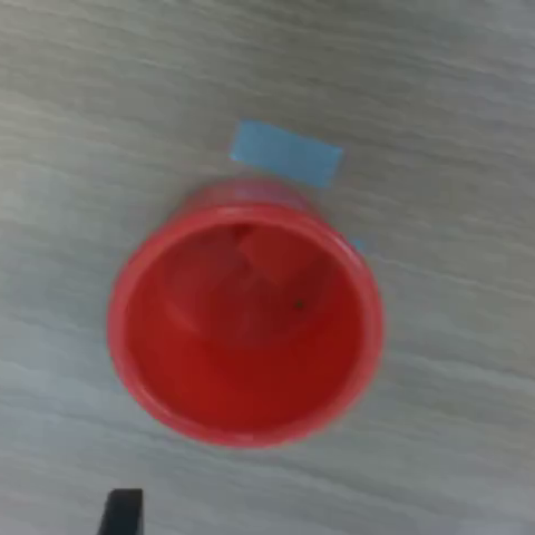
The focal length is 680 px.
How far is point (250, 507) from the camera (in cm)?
35.5
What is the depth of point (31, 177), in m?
0.29
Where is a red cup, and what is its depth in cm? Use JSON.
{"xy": [245, 312], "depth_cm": 30.6}
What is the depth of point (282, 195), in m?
0.25
